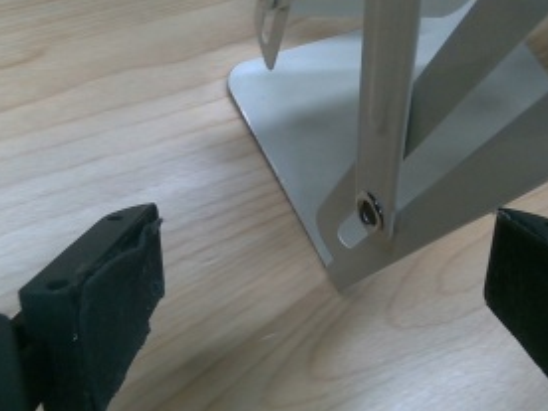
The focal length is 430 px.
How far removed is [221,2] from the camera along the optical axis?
16.7cm

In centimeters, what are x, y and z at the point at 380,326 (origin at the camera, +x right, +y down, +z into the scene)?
(3.3, 3.8, 13.4)

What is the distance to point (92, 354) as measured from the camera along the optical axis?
67 millimetres

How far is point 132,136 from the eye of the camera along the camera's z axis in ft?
0.458

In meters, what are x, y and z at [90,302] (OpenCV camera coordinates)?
(-0.028, 0.015, 0.067)

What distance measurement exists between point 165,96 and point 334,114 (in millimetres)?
60

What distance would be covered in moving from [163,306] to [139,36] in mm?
95

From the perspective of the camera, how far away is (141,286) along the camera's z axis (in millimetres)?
85

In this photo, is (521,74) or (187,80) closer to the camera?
(187,80)

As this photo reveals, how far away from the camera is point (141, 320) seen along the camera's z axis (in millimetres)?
84

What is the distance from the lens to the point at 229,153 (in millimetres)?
144

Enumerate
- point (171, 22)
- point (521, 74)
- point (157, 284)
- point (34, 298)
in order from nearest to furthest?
point (34, 298)
point (157, 284)
point (171, 22)
point (521, 74)

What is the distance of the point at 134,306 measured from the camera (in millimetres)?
81

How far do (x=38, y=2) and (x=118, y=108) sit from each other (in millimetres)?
50

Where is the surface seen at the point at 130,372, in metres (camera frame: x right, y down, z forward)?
(-0.039, 0.045, 0.116)

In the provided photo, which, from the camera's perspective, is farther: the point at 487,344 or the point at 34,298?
the point at 487,344

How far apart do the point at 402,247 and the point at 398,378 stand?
6.0cm

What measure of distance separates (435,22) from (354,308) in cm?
13.2

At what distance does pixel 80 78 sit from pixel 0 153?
0.114ft

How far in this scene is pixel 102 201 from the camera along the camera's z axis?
0.130 metres

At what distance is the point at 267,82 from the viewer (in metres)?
0.158

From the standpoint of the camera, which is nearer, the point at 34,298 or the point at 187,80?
the point at 34,298

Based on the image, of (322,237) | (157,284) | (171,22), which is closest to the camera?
(157,284)
